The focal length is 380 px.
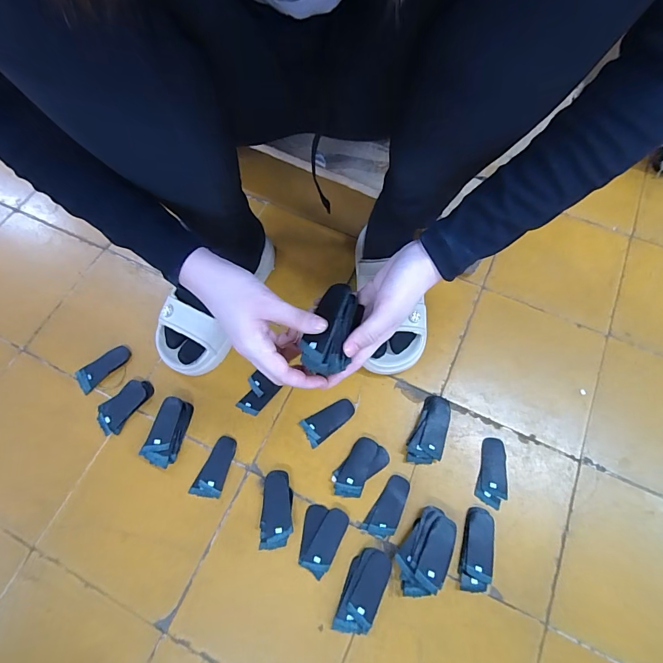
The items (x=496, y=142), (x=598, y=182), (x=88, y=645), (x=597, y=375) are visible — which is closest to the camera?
(x=598, y=182)

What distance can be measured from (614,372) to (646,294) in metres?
0.14

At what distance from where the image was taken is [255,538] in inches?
18.76

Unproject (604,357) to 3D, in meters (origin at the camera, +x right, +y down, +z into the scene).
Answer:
(0.406, 0.039, 0.560)

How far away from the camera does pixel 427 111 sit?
1.117 feet

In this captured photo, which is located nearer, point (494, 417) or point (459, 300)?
point (494, 417)

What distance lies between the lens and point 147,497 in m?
0.50

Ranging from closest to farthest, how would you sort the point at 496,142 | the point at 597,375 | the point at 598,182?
1. the point at 598,182
2. the point at 496,142
3. the point at 597,375

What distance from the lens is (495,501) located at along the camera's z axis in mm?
488

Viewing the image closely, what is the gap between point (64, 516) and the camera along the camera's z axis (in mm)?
490

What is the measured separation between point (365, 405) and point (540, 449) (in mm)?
244

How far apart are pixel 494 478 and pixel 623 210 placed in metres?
0.52

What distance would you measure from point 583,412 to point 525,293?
0.19 metres

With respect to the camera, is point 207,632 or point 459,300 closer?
point 207,632

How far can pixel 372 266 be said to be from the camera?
1.706 feet

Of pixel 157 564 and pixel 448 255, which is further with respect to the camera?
pixel 157 564

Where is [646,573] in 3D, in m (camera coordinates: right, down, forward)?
(0.381, 0.293, 0.456)

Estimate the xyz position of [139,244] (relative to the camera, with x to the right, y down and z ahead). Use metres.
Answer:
(-0.175, -0.079, 0.344)

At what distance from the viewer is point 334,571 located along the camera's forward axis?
458 mm

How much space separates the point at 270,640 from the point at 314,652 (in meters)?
0.05

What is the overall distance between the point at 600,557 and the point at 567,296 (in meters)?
0.36

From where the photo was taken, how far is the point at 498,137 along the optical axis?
32.3 cm

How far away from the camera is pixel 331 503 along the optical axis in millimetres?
487
